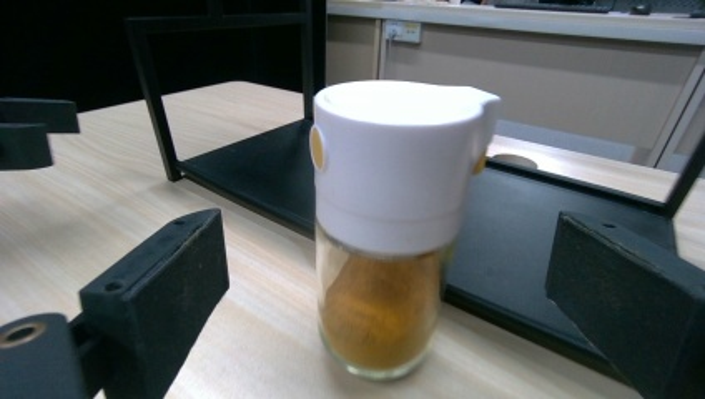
For this image, determine the depth of the small jar. Report lengths in centimeters. around 14.4 centimeters
